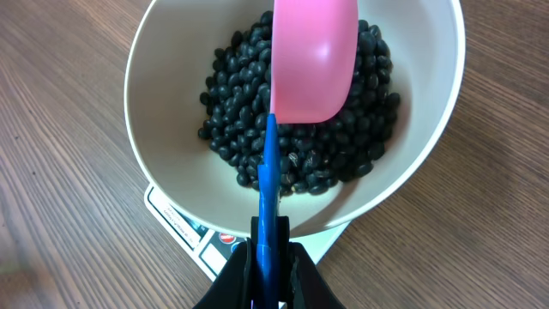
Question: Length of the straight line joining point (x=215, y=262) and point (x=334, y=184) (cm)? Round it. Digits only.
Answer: 12

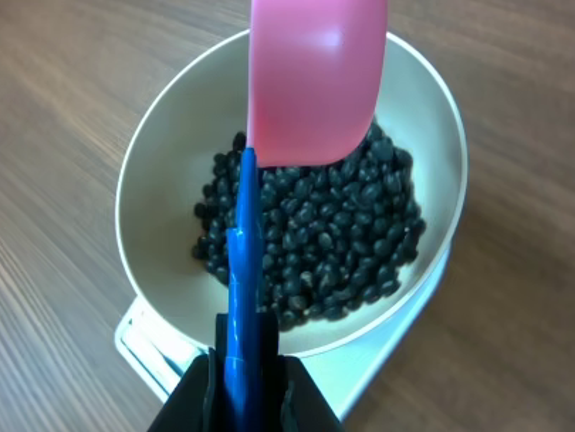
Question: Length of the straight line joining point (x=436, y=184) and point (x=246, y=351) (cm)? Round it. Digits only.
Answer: 17

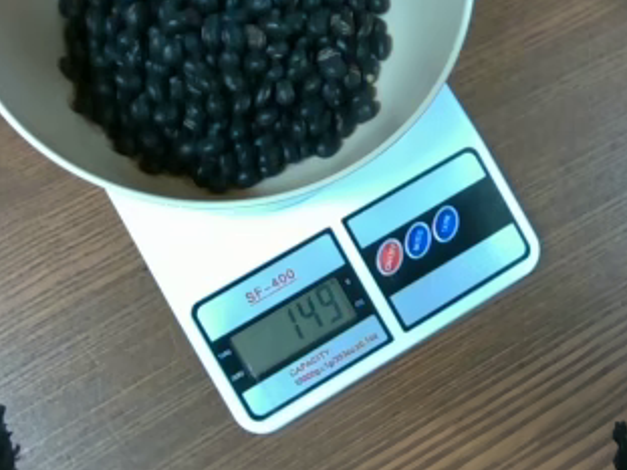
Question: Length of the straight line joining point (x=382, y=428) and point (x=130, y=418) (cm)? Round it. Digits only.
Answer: 11

